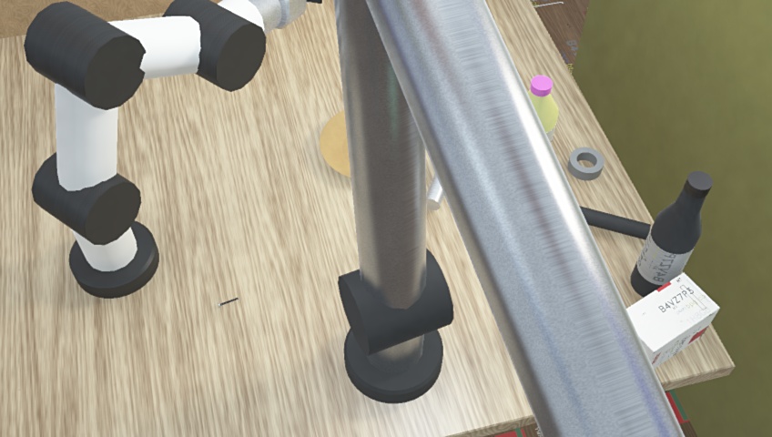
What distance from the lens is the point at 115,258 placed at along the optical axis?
1156mm

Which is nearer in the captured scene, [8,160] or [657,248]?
[657,248]

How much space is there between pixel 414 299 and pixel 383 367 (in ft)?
0.50

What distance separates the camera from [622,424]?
1.529 feet

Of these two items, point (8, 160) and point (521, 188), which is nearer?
point (521, 188)

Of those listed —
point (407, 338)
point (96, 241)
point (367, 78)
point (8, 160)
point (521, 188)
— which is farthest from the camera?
point (8, 160)

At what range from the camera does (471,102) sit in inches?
20.95

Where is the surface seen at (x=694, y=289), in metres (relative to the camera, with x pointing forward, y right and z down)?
(1.111, 0.407, 0.094)

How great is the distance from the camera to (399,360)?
1056 mm

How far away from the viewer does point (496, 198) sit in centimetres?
51.4

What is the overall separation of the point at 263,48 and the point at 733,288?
951 millimetres

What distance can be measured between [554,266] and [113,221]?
74.1 cm

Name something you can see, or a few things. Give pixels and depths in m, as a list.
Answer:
- box (672, 318): 1.085 m

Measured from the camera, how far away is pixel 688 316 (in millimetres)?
1087

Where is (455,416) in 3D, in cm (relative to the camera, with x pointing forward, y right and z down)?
(108.5, 9.0, 25.6)

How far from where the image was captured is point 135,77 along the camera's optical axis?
3.239 ft

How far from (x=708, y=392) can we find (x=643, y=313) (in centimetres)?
69.2

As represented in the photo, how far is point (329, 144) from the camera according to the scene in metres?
1.35
